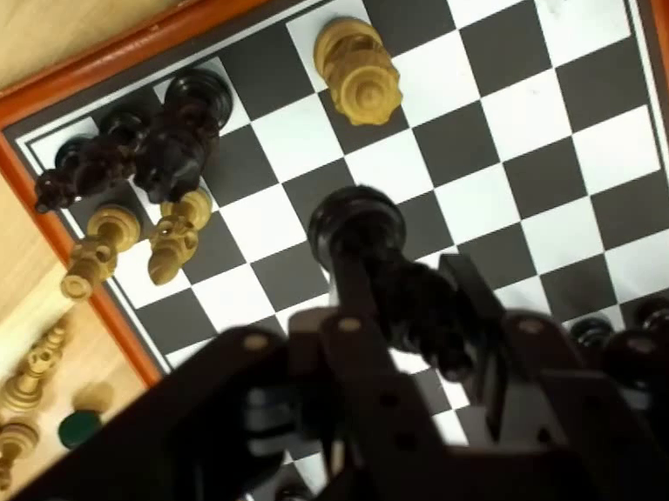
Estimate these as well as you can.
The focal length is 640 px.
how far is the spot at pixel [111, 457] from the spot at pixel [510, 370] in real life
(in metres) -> 0.073 m
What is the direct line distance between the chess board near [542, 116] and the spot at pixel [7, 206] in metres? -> 0.321 m
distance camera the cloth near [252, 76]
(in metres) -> Not in view
